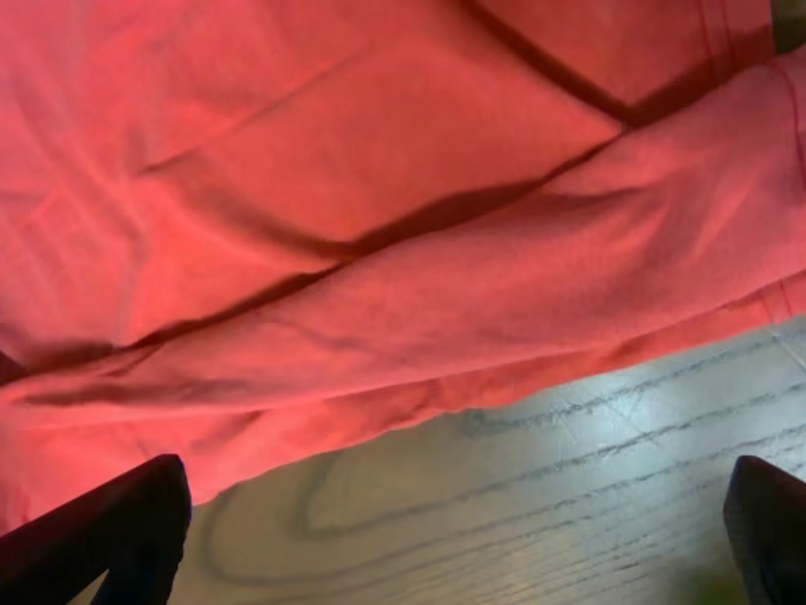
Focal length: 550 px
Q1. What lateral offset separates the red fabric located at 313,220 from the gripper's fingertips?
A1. left by 0.065 metres

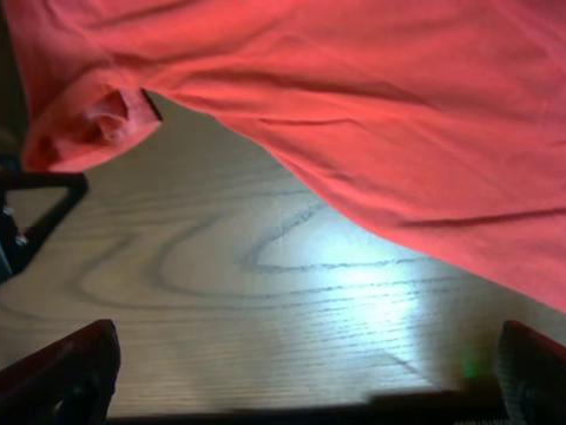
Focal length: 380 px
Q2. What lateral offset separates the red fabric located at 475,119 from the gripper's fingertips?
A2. right by 0.112 metres

